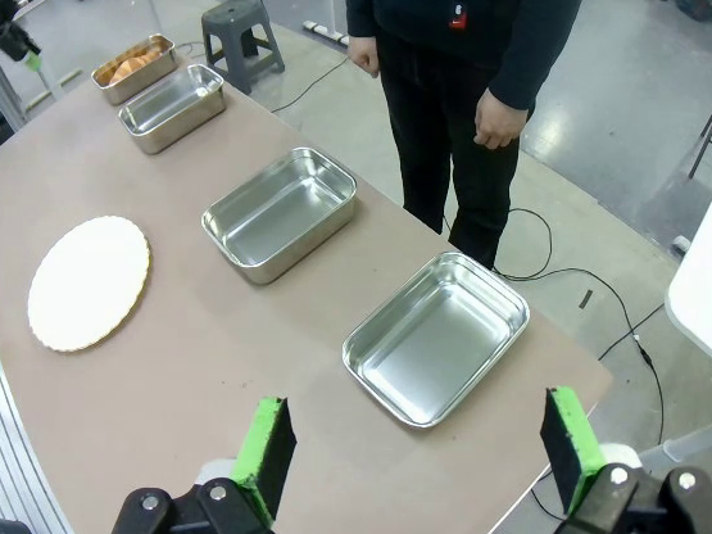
How far into the scene is the container located at x=282, y=215, counting from the camera?
The depth is 0.618m.

From the image, estimate how long the container located at x=282, y=215 really is.
It measures roughly 0.191m.

